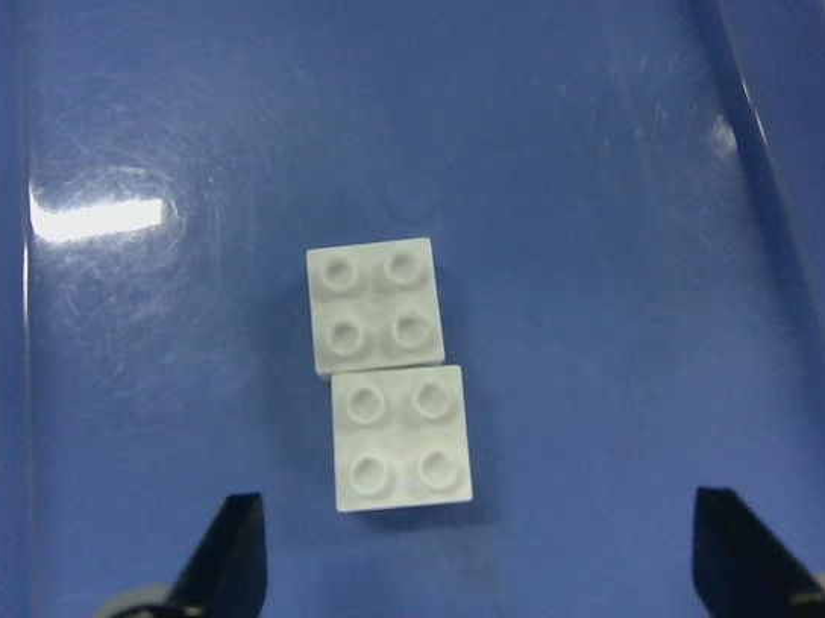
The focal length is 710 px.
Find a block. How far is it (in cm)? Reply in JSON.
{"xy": [398, 420], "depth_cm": 17.0}
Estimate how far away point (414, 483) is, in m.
0.17
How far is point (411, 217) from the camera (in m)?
0.20
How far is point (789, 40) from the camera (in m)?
0.20
